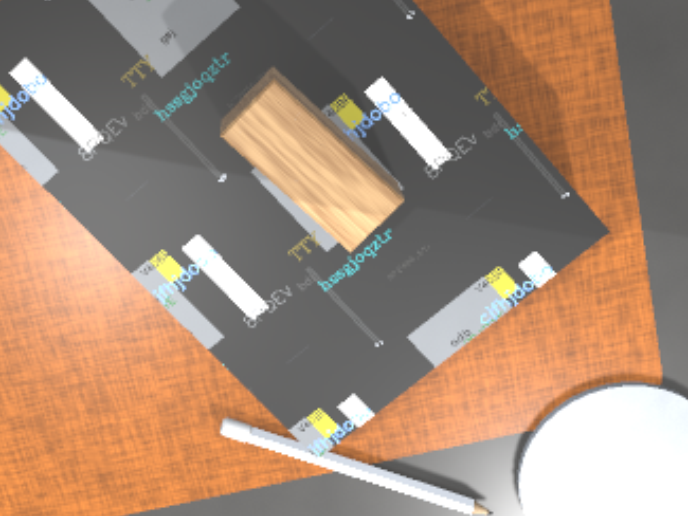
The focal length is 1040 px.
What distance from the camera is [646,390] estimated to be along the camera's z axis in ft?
1.70

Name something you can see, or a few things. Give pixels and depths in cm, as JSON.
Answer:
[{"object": "pencil", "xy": [350, 468], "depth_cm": 51.6}, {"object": "book", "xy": [185, 47], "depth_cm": 40.8}, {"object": "coaster", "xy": [621, 474], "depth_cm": 53.3}, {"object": "block", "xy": [312, 159], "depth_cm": 40.2}]

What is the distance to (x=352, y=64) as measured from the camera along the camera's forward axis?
1.364 feet

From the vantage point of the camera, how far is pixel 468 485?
53.5 cm

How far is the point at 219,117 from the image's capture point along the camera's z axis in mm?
419

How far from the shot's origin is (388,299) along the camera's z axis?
1.492 ft

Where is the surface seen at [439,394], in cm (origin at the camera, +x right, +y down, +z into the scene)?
(4.5, 6.5, 51.4)

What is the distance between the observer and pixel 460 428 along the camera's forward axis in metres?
0.52

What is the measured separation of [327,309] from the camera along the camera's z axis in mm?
455

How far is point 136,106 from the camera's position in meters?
0.41
